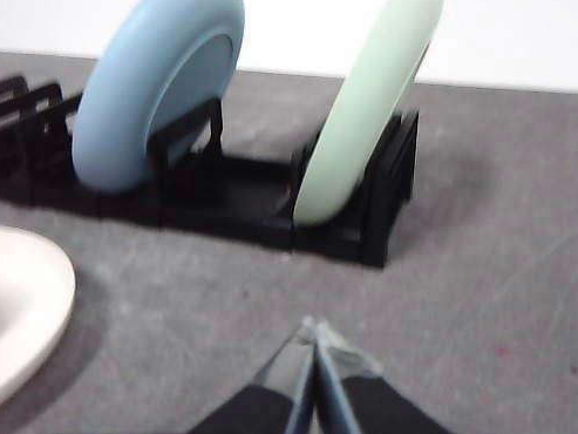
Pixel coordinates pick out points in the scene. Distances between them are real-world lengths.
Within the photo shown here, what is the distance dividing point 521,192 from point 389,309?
8.00 inches

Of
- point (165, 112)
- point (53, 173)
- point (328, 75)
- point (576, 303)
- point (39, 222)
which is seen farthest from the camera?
point (328, 75)

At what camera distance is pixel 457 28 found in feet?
2.35

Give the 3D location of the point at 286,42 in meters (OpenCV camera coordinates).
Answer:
(-0.003, -0.263, 0.810)

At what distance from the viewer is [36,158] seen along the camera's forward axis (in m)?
0.46

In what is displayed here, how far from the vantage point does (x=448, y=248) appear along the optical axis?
1.264 feet

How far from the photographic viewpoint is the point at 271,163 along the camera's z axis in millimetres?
486

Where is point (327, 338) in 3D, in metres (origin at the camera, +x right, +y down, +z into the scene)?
(0.009, 0.027, 0.118)

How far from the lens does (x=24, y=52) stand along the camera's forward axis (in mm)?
989

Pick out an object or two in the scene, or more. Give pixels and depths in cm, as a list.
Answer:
- plate rack [238, 195]: 46.4 cm
- yellow plate [14, 295]: 34.7 cm

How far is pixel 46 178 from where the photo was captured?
0.47 m

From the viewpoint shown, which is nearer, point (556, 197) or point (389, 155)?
point (389, 155)

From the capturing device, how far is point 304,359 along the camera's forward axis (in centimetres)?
10.7

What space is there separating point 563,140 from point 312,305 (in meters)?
0.38

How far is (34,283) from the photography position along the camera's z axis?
0.35m

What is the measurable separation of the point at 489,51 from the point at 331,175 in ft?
1.70

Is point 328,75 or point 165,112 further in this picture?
point 328,75

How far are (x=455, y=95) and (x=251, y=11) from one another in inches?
13.04
